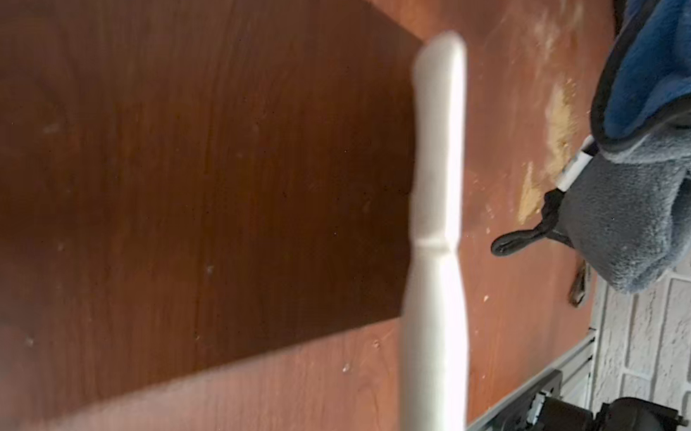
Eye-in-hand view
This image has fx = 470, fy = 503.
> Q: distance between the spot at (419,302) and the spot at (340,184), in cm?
17 cm
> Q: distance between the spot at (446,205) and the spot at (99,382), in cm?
14 cm
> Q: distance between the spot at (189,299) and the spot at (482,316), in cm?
26 cm
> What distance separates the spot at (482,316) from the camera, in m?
0.37 m
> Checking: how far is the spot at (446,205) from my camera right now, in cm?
7 cm
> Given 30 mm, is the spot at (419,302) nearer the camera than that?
no
